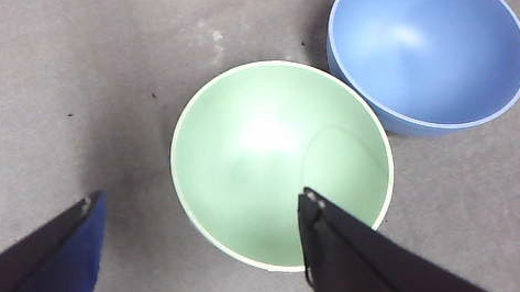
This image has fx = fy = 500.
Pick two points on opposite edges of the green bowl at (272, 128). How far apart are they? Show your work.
Physical size ≈ 14.7 cm
Opposite edges: (187, 214), (370, 110)
Size in the image = √((370 − 187)² + (214 − 110)²) = 210 px
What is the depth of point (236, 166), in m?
0.403
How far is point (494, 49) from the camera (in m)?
0.403
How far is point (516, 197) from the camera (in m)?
0.401
